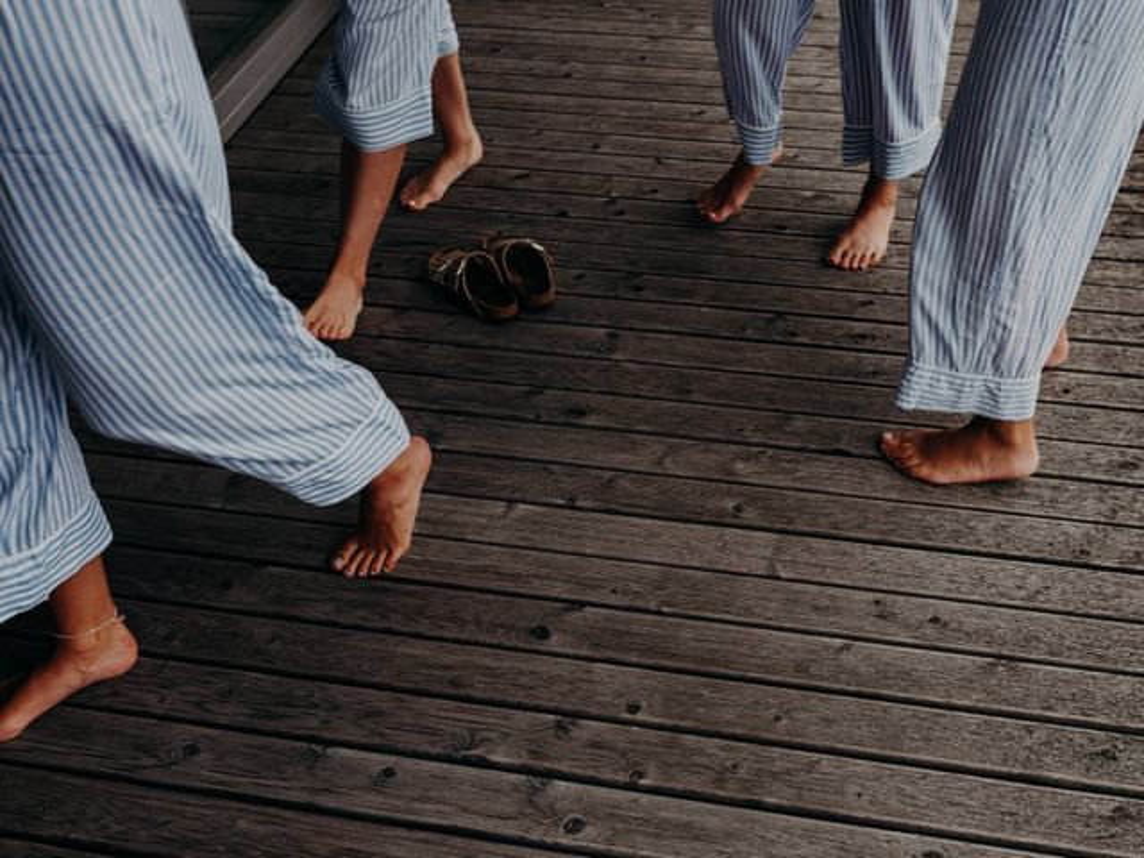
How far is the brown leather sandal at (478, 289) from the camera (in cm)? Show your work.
Endpoints: (432, 256), (517, 314)
Actual size ≈ 19.8 cm
Size in pixels = √((517 − 432)² + (314 − 256)²) = 103 px
Focal length ≈ 1270 px
Depth = focal length × actual size / size in pixels = 1270 × 19.8 / 103 = 244.1 cm
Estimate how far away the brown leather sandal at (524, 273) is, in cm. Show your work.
Endpoints: (503, 236), (547, 307)
Actual size ≈ 16.1 cm
Size in pixels = √((547 − 503)² + (307 − 236)²) = 84 px
Depth = focal length × actual size / size in pixels = 1270 × 16.1 / 84 = 243.4 cm
